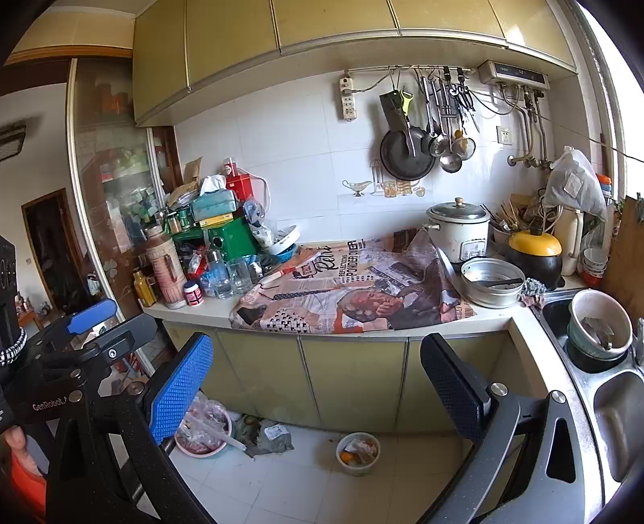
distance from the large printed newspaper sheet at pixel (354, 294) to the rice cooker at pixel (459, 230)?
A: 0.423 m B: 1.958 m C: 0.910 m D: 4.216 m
A

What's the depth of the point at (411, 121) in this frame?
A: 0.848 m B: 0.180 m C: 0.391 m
A

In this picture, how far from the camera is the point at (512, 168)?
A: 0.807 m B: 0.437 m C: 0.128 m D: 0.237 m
A

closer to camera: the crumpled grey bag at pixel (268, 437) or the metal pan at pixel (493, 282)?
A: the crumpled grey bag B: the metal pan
B

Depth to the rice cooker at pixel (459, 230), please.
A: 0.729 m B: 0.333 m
A

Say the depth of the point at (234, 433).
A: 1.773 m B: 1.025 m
B

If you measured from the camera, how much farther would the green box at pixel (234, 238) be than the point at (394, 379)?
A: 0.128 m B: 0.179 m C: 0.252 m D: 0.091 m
C

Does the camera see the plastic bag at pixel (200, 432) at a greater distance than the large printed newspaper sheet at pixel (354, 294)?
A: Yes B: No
A

